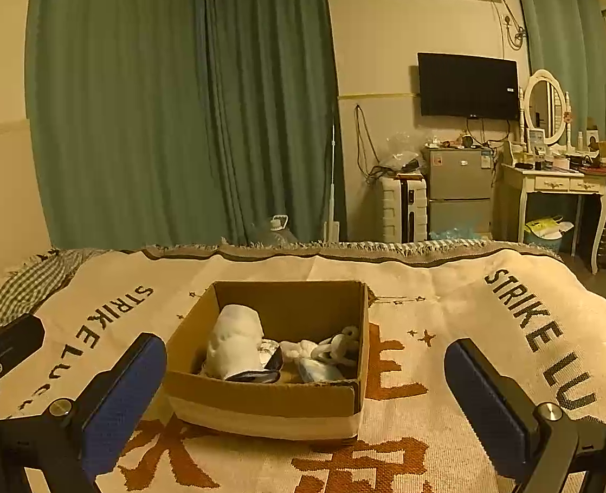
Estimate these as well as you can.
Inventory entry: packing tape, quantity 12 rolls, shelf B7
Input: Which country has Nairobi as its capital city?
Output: Kenya
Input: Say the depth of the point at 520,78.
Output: About 1.75 m.
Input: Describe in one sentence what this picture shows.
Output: An open cardboard box holding some white items sits on a cream blanket with lettering, between two gripper jaws, in a room with green curtains, a television and a dressing table.
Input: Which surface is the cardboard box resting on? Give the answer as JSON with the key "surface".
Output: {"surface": "cream blanket with printed lettering"}
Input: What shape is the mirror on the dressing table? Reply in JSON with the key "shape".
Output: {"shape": "oval"}
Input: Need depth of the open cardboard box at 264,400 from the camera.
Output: About 0.29 m.
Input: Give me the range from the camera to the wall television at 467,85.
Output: About 1.82 m.
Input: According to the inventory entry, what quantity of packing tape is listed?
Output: 12 rolls
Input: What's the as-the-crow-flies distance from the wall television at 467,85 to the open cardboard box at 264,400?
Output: About 2.24 m.
